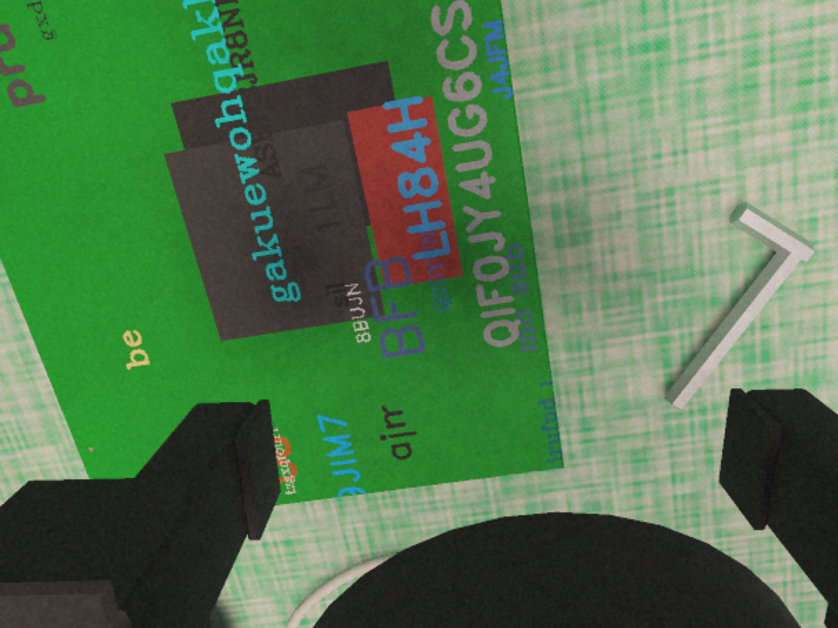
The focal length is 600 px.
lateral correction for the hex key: right
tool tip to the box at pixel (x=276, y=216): 4.6 inches
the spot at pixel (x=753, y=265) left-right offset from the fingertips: 4.2 inches to the right
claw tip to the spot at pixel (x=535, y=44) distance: 5.7 inches
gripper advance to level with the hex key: 4.0 inches
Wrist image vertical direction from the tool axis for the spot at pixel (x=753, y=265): up
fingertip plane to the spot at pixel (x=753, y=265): 4.3 inches
